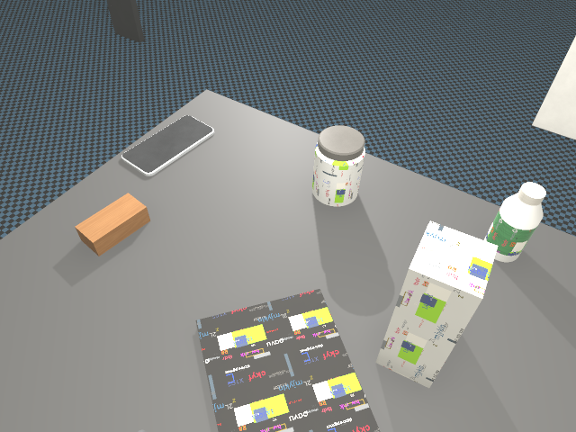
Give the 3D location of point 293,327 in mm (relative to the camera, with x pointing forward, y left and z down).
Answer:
(587, -7, 138)

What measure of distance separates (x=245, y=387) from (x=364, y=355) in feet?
0.49

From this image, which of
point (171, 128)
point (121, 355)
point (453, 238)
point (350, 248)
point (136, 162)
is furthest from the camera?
point (171, 128)

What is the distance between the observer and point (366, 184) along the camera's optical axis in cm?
77.5

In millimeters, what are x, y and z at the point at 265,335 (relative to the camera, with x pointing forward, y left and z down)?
(579, 27, 146)

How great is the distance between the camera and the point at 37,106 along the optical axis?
7.051ft

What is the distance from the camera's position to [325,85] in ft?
7.60

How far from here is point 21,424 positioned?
51.1 cm

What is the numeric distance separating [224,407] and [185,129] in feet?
1.67

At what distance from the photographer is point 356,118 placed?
84.19 inches

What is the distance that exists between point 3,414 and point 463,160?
6.003 ft

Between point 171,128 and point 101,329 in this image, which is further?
point 171,128

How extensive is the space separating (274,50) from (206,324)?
2196 millimetres

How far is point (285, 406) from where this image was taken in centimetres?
52.1

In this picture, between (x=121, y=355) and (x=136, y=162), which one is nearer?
(x=121, y=355)

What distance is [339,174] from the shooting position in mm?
682

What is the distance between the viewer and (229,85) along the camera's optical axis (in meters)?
2.29
